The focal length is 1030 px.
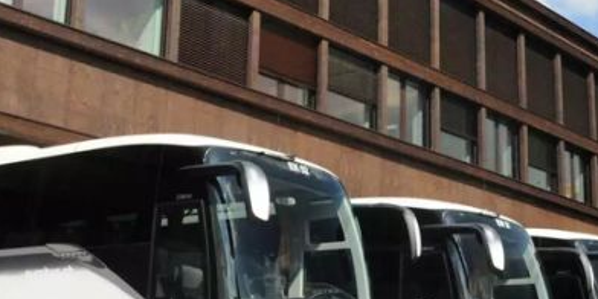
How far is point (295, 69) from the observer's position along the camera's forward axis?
2698 cm

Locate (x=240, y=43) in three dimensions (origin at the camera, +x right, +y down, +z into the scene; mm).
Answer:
(-1441, -2607, 25400)

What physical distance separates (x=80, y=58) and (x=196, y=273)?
12.2 meters

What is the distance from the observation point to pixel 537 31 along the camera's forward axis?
122 feet

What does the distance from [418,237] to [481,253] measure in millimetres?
1574

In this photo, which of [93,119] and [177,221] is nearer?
[177,221]

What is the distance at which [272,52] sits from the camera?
26382mm

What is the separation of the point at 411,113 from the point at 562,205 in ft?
30.2

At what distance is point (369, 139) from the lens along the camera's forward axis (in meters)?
28.0

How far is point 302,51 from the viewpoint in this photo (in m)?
27.3

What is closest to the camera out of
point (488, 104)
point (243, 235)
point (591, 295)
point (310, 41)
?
point (243, 235)

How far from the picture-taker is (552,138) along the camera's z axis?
37.5 meters

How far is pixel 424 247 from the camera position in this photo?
553 inches

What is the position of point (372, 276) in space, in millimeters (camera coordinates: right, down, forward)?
(1054, 1812, 14524)

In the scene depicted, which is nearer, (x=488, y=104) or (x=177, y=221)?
(x=177, y=221)

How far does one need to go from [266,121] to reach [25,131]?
688 cm

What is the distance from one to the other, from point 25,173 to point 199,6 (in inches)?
520

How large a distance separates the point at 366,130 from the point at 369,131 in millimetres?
158

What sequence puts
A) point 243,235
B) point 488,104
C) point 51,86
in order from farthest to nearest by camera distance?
point 488,104 > point 51,86 > point 243,235

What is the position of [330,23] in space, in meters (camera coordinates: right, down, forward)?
(0.85, -3.41, 27.93)

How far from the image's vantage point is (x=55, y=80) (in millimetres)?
20918

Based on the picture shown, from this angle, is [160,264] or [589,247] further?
[589,247]

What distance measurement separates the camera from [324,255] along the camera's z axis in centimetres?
1088
